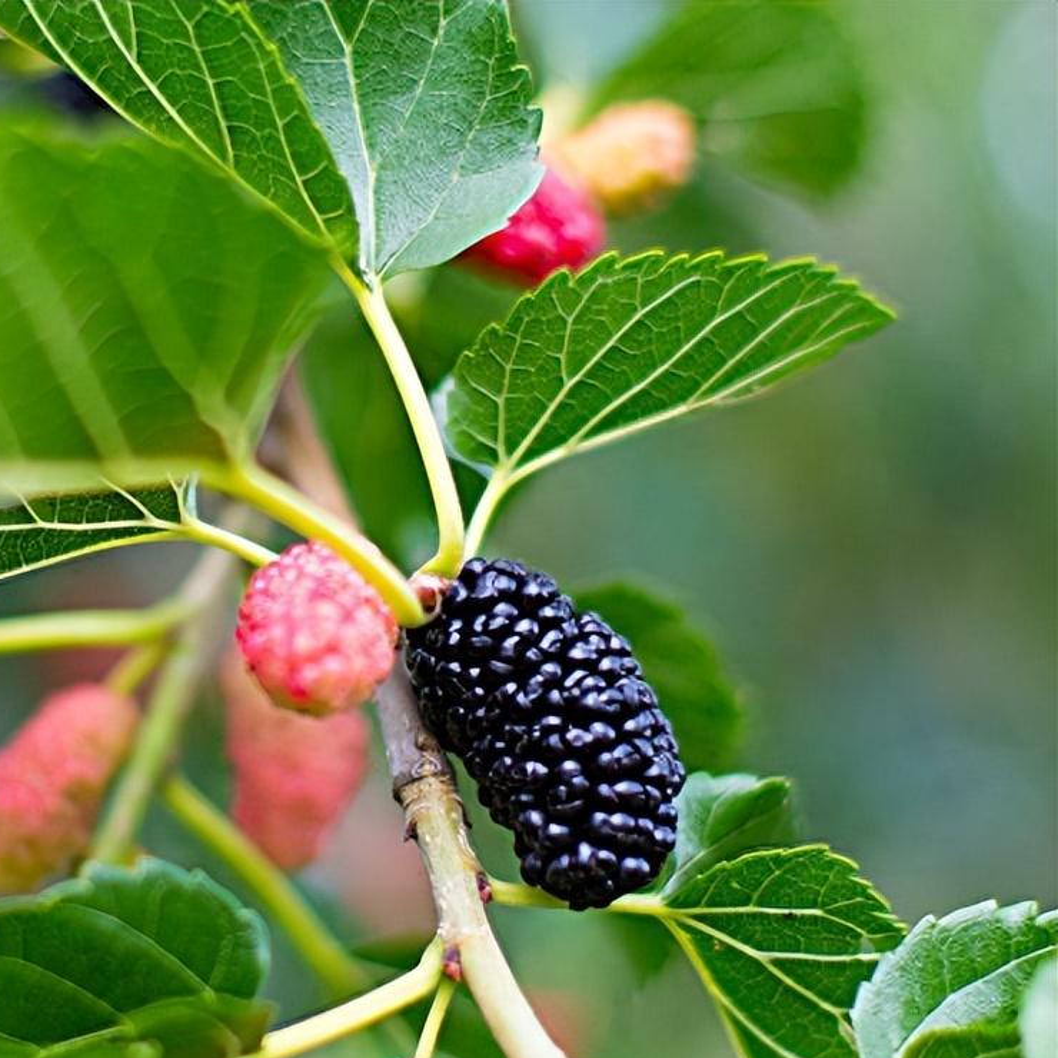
(1) Assess if the mulberry tree branch @ (x=442, y=837) is at a larger distance from the camera than the green twig @ (x=163, y=715). Answer in JSON.
Solution: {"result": false}
(2) Assess if the pink unripe mulberry @ (x=288, y=769) is at a larger distance from the camera than the black mulberry fruit @ (x=549, y=731). Answer in JSON.
Solution: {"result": true}
(3) distance from camera to pixel (x=403, y=734)? Give it in centimeters. Answer in JSON.
Solution: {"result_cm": 15.7}
